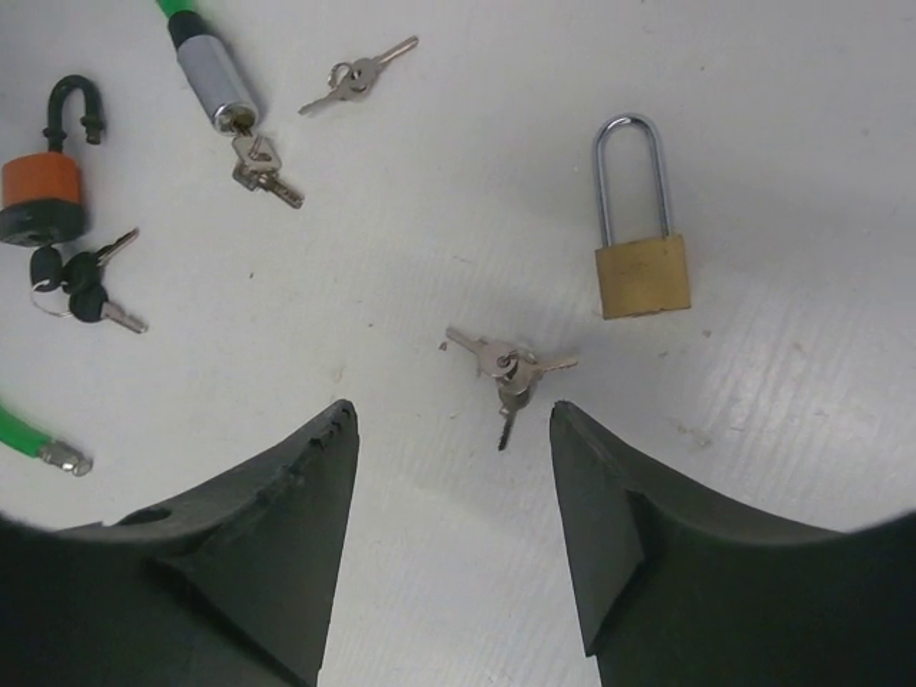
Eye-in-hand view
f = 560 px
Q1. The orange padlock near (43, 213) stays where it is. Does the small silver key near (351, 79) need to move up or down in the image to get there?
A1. down

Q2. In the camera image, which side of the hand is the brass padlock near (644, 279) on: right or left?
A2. right

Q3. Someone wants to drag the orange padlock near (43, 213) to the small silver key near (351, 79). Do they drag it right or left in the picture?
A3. right

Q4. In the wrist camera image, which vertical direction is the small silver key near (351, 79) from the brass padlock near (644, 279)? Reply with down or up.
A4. up

